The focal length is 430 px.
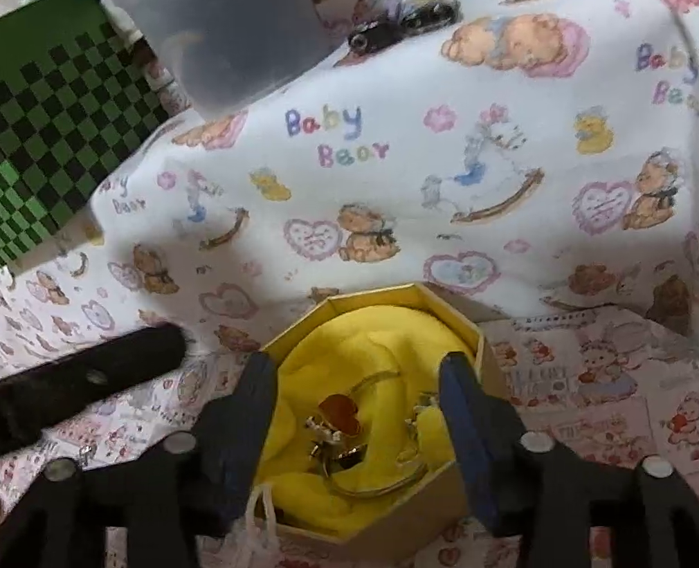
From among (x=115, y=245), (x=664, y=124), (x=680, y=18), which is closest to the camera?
(x=680, y=18)

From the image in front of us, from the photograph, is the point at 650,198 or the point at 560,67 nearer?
the point at 560,67

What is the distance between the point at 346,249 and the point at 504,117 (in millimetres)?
96

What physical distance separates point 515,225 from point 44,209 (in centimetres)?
23.4

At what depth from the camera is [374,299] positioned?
0.674ft

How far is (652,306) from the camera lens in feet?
0.580

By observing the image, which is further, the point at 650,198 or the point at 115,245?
the point at 115,245

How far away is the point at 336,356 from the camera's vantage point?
208 mm

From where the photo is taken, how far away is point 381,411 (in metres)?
0.182

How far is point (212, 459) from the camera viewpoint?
7.9cm

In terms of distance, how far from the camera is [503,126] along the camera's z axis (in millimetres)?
131

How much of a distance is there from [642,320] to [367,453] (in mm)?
144

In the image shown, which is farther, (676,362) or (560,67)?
(676,362)

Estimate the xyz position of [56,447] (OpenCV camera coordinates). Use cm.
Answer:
(-25.1, 14.6, 28.1)

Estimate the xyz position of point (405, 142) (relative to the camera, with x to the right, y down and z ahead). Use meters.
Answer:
(0.020, -0.050, 0.143)

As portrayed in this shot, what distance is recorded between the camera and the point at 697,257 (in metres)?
0.138

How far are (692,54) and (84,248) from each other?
0.324 meters

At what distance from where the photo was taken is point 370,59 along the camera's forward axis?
0.138 m

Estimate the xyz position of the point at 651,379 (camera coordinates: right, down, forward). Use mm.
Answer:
(131, 45, 148)

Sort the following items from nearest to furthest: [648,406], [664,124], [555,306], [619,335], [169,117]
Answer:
[664,124]
[648,406]
[619,335]
[555,306]
[169,117]

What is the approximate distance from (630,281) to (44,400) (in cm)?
23.3

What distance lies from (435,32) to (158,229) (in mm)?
167

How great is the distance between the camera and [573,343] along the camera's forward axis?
0.182 metres
